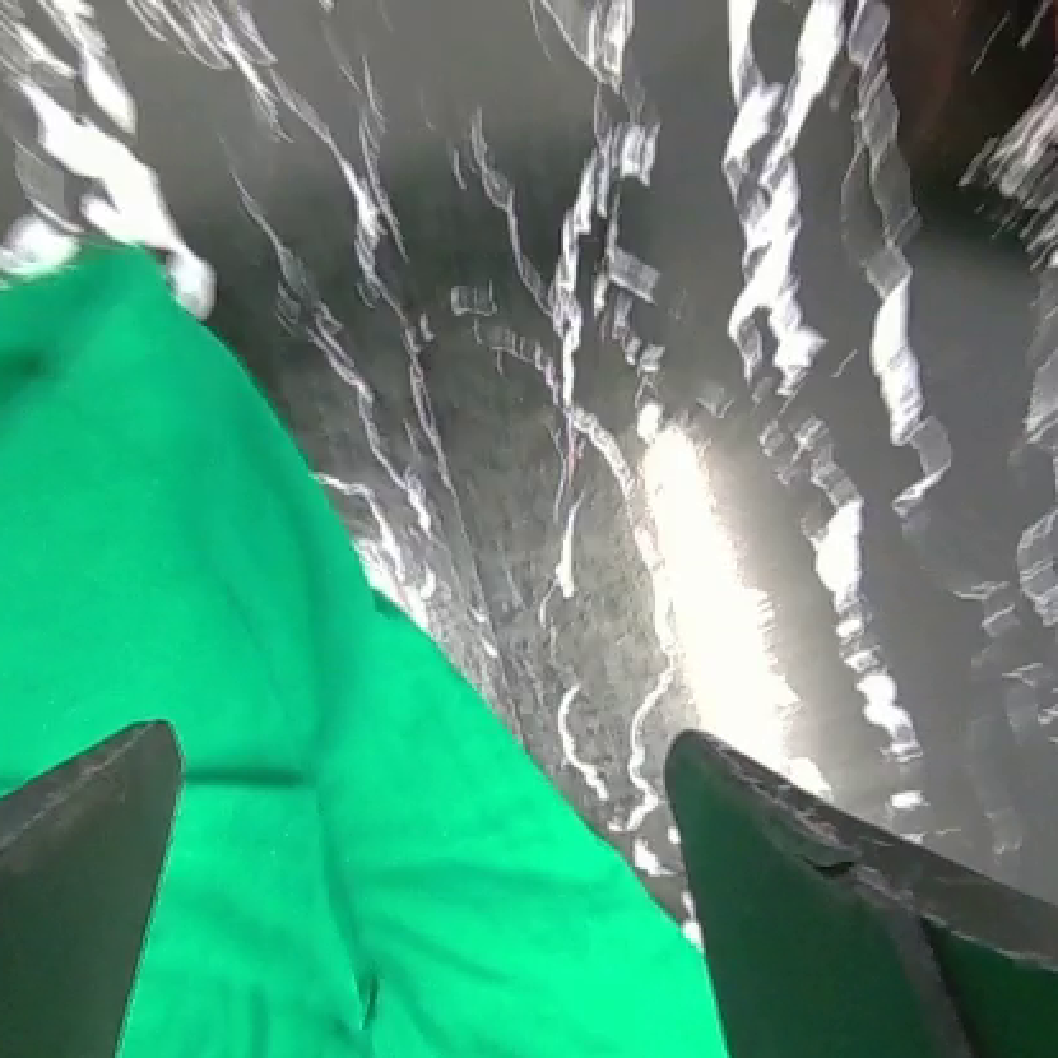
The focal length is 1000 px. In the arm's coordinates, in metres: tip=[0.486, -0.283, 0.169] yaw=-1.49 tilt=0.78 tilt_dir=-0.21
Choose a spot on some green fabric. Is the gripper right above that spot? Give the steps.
Green fabric: pixel (54, 534)
Spot straight below the gripper: (292, 624)
Gap right in the picture ~ -0.065 m
Gap up in the picture ~ 0.026 m
Picture right, in the arm's axes = (cos(yaw), sin(yaw)) = (cos(-1.49), sin(-1.49)) = (0.081, -0.997)
Picture up, in the arm's axes = (-sin(yaw), cos(yaw)) = (0.997, 0.081)
Move = gap right * picture right + gap up * picture up = -0.065 * (0.081, -0.997) + 0.026 * (0.997, 0.081) = (0.021, 0.067) m
Target = tip + move = (0.486, -0.283) + (0.021, 0.067) = (0.507, -0.216) m
Length of the move = sqrt(0.021**2 + 0.067**2) = 0.070 m
Lined up (within 0.02 m)? 0.070 >= 0.02, so no
